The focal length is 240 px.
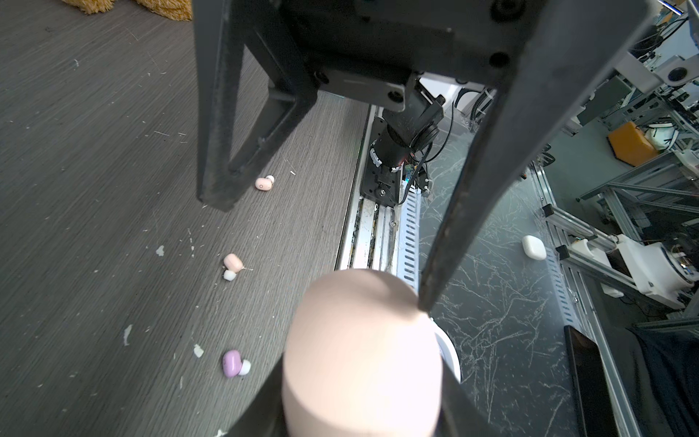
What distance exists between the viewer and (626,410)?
1.418 feet

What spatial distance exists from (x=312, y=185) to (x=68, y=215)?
0.852ft

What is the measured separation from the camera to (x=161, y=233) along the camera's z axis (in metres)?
0.268

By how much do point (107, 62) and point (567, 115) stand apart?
511 mm

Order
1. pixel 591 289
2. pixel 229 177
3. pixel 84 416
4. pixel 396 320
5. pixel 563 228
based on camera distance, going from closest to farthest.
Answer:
pixel 396 320, pixel 229 177, pixel 84 416, pixel 591 289, pixel 563 228

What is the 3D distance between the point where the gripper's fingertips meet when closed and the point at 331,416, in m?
0.046

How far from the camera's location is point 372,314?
0.237 ft

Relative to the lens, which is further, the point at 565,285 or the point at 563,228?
the point at 563,228

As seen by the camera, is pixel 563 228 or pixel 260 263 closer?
pixel 260 263

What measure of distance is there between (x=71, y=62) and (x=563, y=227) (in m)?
0.980

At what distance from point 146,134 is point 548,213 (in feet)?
2.704

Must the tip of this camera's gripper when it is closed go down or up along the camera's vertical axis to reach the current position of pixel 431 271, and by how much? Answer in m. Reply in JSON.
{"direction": "up", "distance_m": 0.034}

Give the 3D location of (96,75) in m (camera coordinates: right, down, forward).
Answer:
(-0.344, -0.163, 0.320)

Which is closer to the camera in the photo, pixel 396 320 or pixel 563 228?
pixel 396 320

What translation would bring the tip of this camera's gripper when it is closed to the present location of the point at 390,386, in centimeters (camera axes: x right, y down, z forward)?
(0.8, -1.4, -4.1)

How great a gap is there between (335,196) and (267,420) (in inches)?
13.37

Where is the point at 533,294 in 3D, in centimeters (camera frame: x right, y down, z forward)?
(33.9, 15.5, 47.2)

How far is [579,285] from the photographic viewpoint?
550 mm

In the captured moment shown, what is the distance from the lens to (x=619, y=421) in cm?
41.1

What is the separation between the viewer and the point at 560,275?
1.766ft

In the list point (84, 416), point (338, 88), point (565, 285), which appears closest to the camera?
point (338, 88)

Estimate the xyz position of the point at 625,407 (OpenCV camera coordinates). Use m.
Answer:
(0.474, 0.331, 0.434)

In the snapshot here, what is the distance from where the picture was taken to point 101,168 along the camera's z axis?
273 millimetres

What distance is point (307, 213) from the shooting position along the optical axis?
1.165 ft

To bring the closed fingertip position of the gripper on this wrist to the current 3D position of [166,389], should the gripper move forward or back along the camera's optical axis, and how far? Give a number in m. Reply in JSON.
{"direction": "forward", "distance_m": 0.121}

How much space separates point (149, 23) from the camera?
15.59 inches
